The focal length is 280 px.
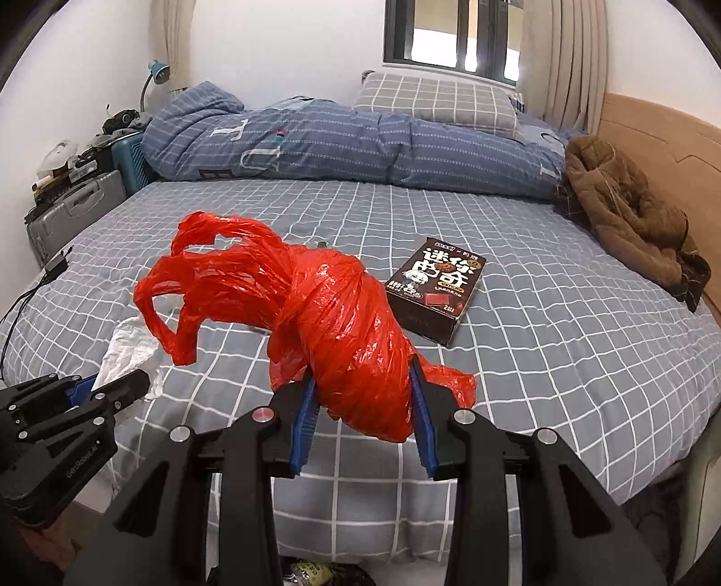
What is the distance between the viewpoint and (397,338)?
10.2cm

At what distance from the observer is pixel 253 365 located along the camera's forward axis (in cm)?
27.0

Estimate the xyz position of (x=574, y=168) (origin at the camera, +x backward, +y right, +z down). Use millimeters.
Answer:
(-644, 687, -403)

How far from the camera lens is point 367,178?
805mm

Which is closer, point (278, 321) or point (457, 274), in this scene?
point (278, 321)

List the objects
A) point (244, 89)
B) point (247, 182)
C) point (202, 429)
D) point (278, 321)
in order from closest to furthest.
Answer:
point (278, 321) < point (202, 429) < point (247, 182) < point (244, 89)

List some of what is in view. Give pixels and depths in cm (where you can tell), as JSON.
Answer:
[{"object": "dark box", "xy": [435, 289], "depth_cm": 30.8}, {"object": "wooden headboard", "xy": [670, 139]}, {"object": "red plastic bag", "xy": [333, 326], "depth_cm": 9.3}, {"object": "brown jacket", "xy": [629, 212]}]

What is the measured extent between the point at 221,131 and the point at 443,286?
3.065 ft

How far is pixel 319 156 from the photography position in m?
0.758

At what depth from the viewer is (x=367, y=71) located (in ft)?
3.138

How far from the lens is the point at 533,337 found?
31.3 cm

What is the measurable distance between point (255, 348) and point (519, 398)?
0.942 feet

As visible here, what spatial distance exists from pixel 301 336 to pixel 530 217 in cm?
83.5

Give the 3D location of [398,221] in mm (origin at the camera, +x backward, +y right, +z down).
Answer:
(-591, 82, -155)

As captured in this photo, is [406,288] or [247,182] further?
[247,182]

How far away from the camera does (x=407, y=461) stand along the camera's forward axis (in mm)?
192

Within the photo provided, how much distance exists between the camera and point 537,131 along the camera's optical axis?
2.617 ft

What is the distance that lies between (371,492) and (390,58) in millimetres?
1447
